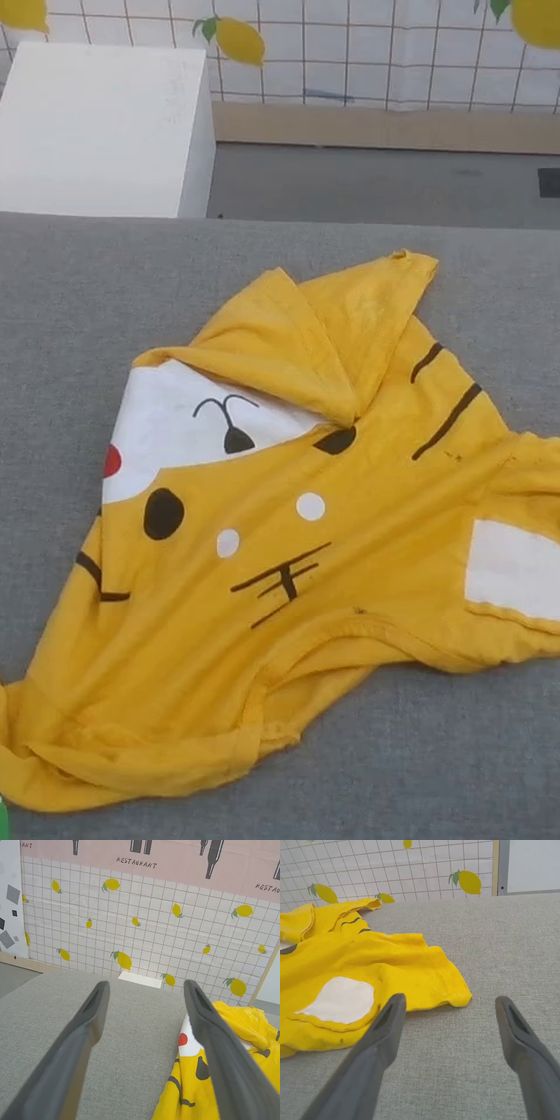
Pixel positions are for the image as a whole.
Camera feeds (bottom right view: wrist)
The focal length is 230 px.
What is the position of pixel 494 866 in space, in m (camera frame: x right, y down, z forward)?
(0.256, -0.388, 0.752)

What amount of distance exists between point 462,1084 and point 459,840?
2.580ft

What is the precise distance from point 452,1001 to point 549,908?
8.96 inches

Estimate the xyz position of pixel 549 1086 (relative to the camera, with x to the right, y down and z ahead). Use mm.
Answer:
(37, 31, 61)

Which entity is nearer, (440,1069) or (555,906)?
(440,1069)

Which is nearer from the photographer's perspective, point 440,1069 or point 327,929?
point 440,1069

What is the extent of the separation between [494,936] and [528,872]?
32.79 inches

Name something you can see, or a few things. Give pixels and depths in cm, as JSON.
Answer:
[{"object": "garment", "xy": [300, 972], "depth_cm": 24.3}]

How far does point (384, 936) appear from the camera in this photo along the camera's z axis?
251mm

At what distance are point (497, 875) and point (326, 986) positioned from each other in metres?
0.75

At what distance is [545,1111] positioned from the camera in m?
0.06

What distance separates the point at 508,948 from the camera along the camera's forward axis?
240 millimetres

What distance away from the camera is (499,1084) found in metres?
0.14

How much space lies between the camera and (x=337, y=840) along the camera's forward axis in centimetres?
80.8

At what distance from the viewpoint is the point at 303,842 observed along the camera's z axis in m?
0.84

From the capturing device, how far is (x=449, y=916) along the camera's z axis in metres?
0.32

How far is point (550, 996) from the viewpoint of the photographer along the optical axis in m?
0.18
